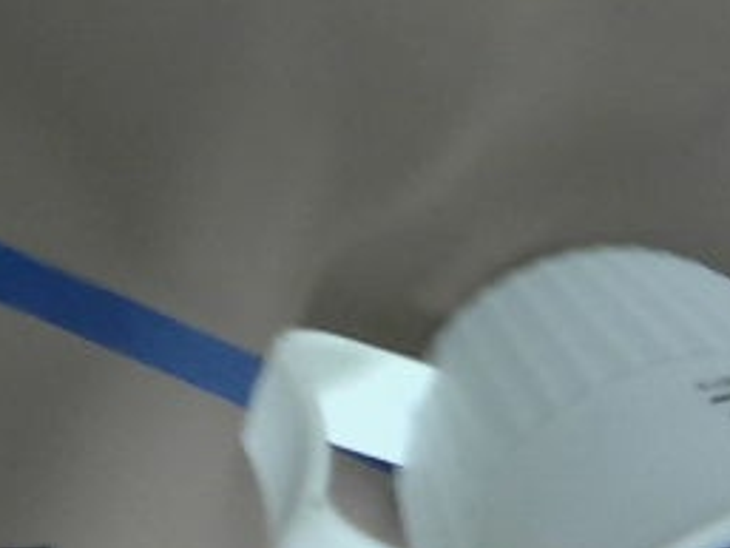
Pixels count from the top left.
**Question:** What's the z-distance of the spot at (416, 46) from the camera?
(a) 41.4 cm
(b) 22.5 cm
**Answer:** (b) 22.5 cm

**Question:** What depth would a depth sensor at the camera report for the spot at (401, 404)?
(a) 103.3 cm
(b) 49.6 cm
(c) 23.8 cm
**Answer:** (c) 23.8 cm

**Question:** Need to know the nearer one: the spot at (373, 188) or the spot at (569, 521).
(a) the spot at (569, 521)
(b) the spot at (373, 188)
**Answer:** (a) the spot at (569, 521)

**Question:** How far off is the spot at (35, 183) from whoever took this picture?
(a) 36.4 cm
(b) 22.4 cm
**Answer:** (b) 22.4 cm

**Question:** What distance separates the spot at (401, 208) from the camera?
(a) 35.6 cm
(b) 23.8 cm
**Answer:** (b) 23.8 cm

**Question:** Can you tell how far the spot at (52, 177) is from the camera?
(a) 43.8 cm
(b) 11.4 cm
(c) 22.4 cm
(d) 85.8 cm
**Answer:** (c) 22.4 cm

